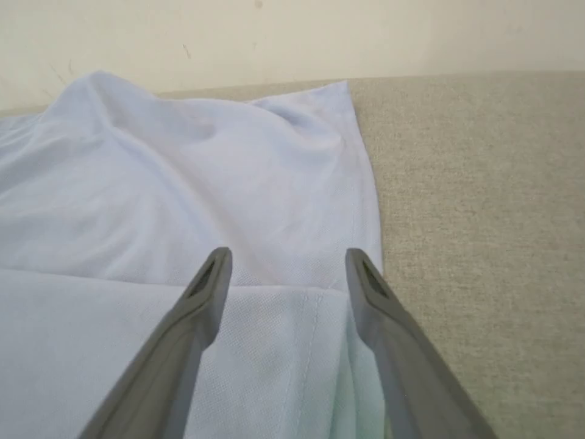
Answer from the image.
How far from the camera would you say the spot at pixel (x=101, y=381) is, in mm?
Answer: 132 mm.
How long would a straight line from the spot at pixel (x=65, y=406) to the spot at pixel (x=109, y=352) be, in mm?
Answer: 27 mm.
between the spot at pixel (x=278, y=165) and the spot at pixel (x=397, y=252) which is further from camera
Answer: The spot at pixel (x=278, y=165).
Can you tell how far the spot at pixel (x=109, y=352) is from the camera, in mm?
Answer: 139 mm.
